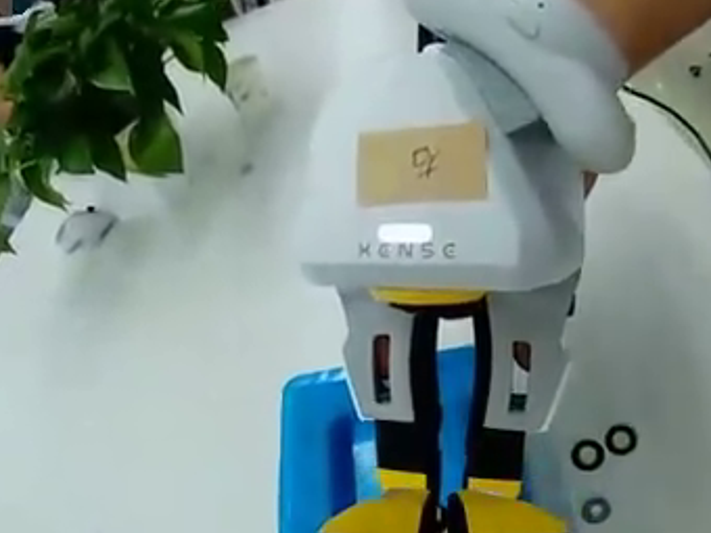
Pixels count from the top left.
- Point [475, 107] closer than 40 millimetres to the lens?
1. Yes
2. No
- 2
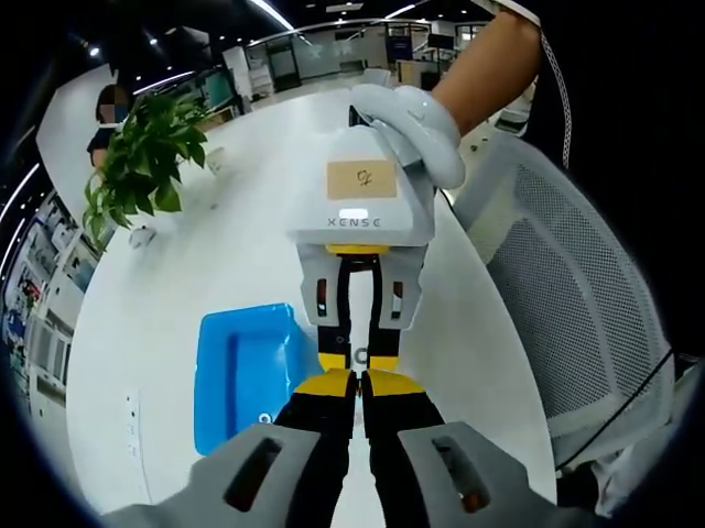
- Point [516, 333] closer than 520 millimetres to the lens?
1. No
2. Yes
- 2
